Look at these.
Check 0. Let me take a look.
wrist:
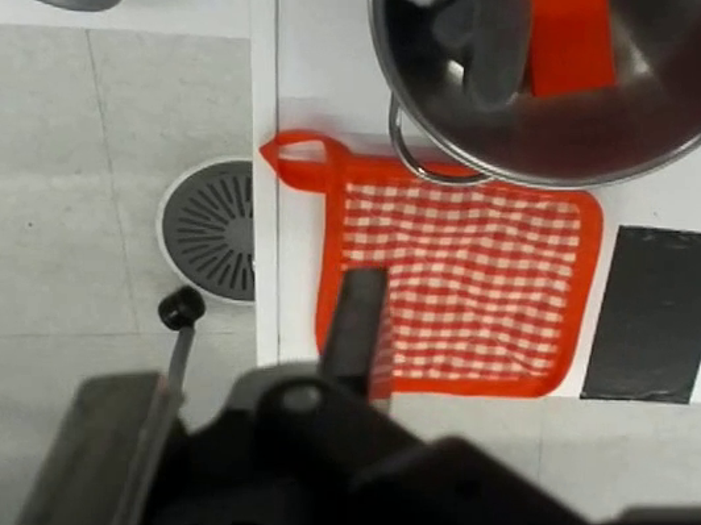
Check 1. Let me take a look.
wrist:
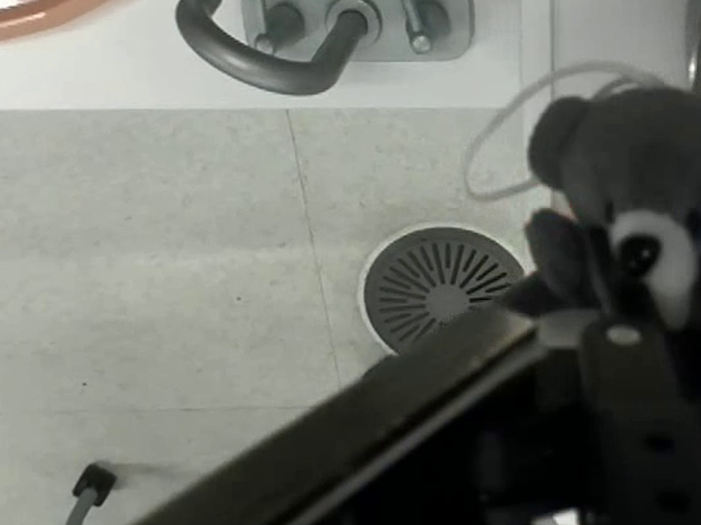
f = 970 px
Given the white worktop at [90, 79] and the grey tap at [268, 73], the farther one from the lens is the white worktop.
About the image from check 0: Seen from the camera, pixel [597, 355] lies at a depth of 1.3 ft.
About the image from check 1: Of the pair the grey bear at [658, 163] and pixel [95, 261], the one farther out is pixel [95, 261].
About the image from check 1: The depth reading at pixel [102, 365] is 5.0 ft.
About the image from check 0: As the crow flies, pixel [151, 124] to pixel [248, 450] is 4.0 ft.
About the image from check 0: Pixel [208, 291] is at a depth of 4.5 ft.
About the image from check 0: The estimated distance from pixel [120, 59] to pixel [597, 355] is 3.2 ft.
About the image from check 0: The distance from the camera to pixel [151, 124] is 4.2 ft.
